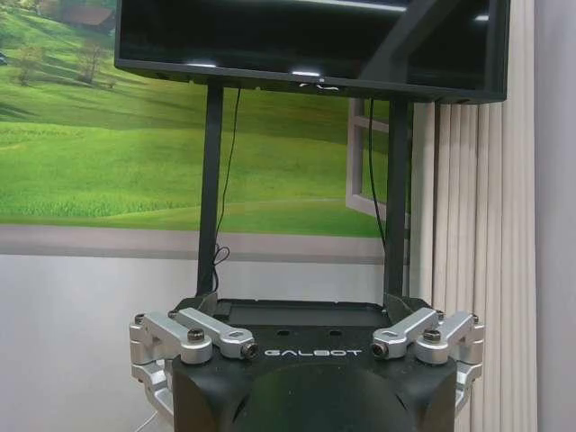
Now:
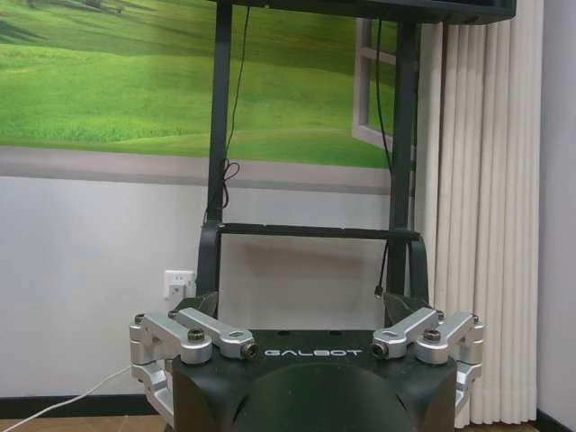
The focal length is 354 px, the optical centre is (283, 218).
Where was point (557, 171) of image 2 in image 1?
[553, 245]
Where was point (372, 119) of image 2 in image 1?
[365, 188]
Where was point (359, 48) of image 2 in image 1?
[352, 118]
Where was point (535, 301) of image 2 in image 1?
[534, 379]
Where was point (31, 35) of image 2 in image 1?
[22, 112]
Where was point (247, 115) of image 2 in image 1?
[239, 187]
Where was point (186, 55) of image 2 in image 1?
[178, 128]
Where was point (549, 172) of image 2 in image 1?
[544, 245]
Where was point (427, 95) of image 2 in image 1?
[421, 169]
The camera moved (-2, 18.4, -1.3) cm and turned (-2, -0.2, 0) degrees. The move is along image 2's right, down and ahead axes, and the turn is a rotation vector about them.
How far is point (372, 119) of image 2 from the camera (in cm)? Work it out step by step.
In image 1: (365, 188)
Lens distortion: small
Without the rotation = (365, 188) rotated by (2, 0.2, 0) degrees = (367, 175)
Shift in y = 175 - 119 = 56 px
Pixels from centre = 175 - 218 = -43 px
Depth = (focal length * move down - pixels from centre * move ahead) / shift = (354 * 18.4 - (-43) * (-1.3)) / 56 = (6513.6 - 55.9) / 56 = 6457.7 / 56 = 115.3 cm
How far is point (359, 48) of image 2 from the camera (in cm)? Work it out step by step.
In image 1: (352, 118)
Lens distortion: small
Without the rotation = (352, 118) rotated by (2, 0.2, 0) degrees = (354, 104)
Shift in y = 104 - 48 = 56 px
Pixels from centre = 104 - 218 = -114 px
Depth = (focal length * move down - pixels from centre * move ahead) / shift = (354 * 18.4 - (-114) * (-1.3)) / 56 = (6513.6 - 148.2) / 56 = 6365.4 / 56 = 113.7 cm
